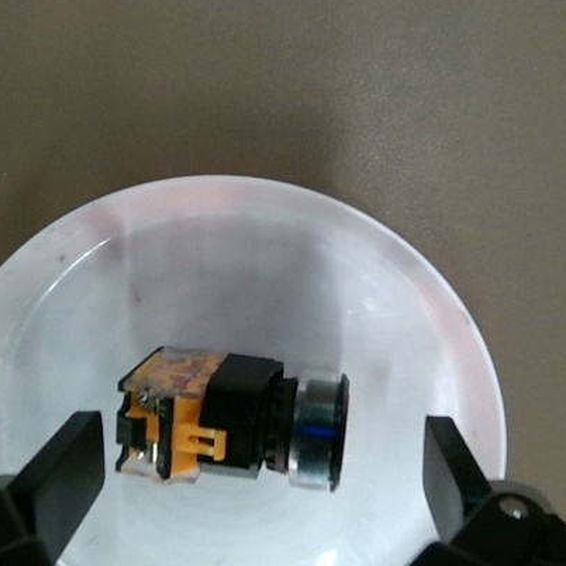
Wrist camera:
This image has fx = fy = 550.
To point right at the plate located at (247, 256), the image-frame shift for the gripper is up.
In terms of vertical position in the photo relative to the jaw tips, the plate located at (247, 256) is further up.
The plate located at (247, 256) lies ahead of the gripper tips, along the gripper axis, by 25 millimetres.
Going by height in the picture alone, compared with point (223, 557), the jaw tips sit higher.
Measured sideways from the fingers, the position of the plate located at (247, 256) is 8 millimetres left.
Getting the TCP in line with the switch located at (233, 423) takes 10 millimetres left and 5 millimetres up.
